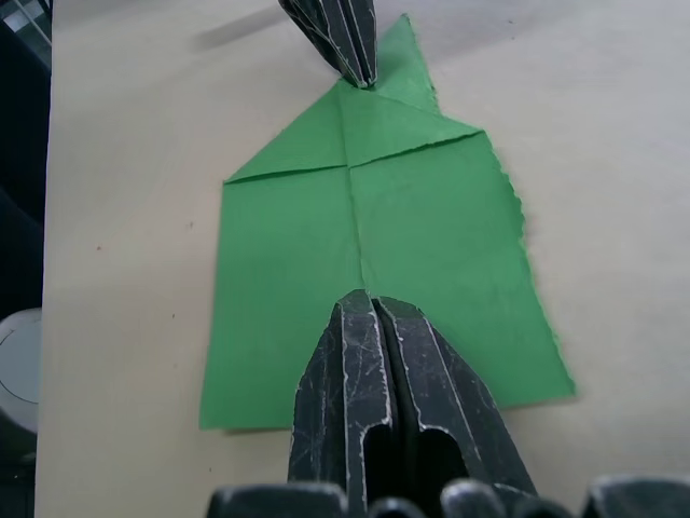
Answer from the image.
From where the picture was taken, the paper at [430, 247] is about 10.6cm away.
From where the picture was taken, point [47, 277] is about 12.1cm away.
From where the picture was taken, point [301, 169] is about 12.4cm away.
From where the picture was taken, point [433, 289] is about 10.0cm away.
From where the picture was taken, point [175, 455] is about 9.2cm away.
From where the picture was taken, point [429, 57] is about 13.5cm away.
